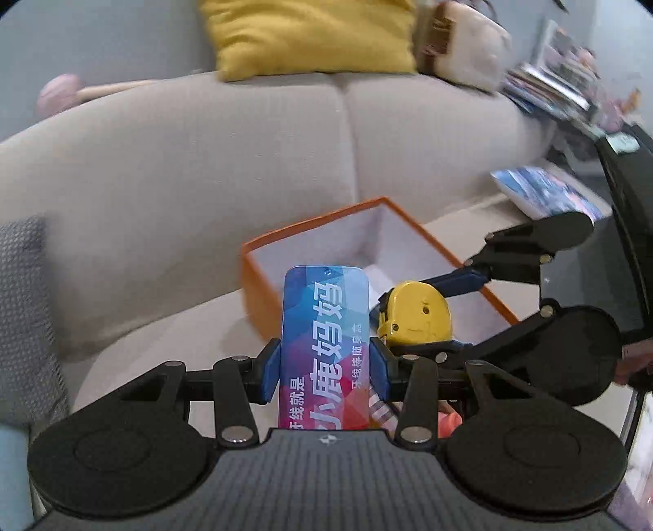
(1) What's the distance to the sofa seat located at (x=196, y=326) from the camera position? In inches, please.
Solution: Looks like 15 in.
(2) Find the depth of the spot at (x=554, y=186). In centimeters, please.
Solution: I'd estimate 56 cm.
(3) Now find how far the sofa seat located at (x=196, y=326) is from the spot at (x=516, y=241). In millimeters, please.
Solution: Somewhere around 377 mm.
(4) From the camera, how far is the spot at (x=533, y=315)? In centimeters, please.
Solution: I'd estimate 13 cm.
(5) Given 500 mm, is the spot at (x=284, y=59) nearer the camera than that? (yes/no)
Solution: Yes.
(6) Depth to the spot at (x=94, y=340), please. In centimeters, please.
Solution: 32 cm or so.
